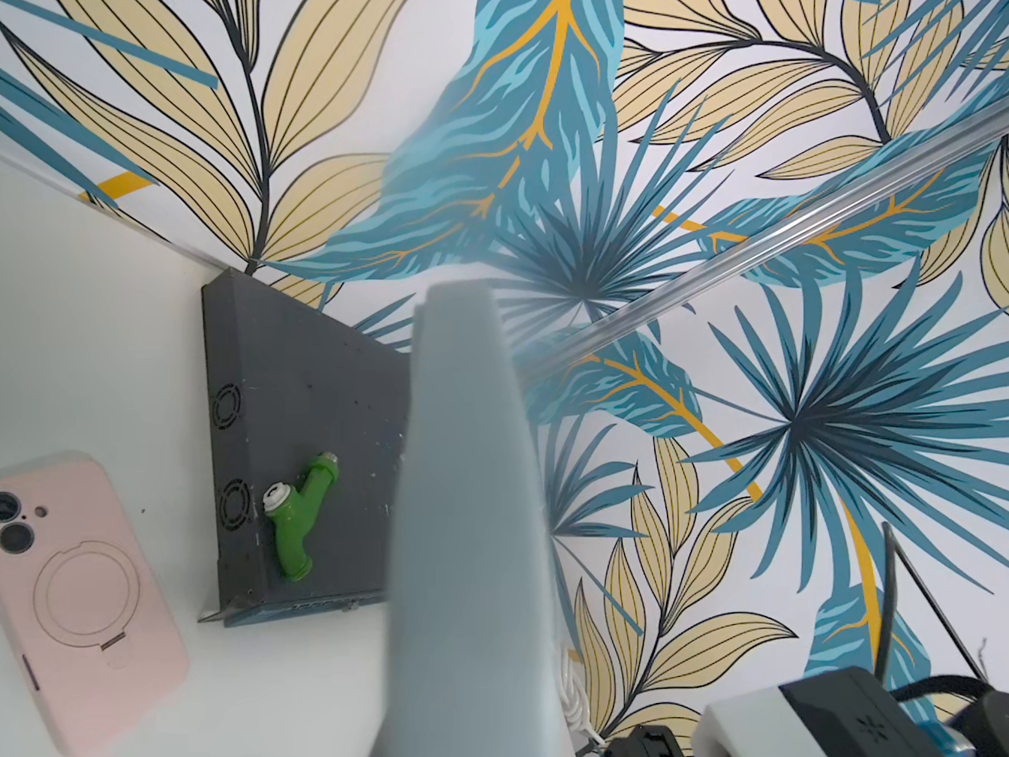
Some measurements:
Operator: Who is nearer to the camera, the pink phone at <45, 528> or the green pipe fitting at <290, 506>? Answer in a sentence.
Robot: Of the pink phone at <45, 528> and the green pipe fitting at <290, 506>, the shallower in depth is the pink phone.
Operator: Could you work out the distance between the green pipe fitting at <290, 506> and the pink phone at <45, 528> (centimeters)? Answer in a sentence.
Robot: The direct distance between the green pipe fitting at <290, 506> and the pink phone at <45, 528> works out to 14.4 centimeters.
